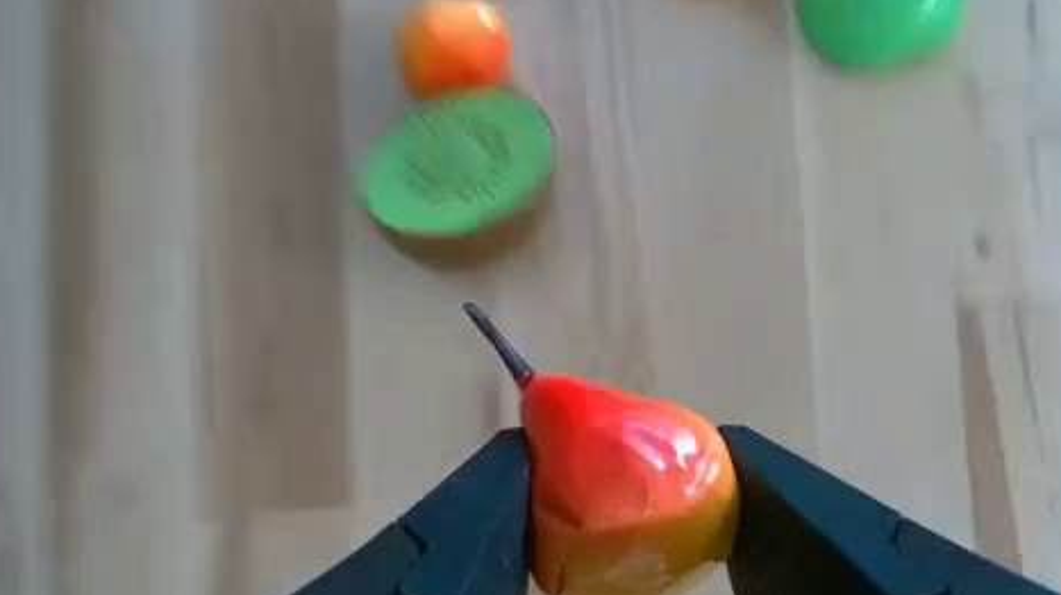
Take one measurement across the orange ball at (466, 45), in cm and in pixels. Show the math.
Real size: about 2.9 cm
Edges: (400, 45), (510, 45)
Size in pixels = 510 - 400 = 110 px
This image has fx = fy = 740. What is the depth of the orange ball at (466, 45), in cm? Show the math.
Distance from the camera = focal length * real size / size in pixels = 740 * 2.9 / 110 = 19.5 cm
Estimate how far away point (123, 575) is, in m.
0.205
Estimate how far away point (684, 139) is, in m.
0.219
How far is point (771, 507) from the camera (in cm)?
8.3
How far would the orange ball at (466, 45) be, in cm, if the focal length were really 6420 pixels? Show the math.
Distance from the camera = focal length * real size / size in pixels = 6420 * 2.9 / 110 = 169.3 cm
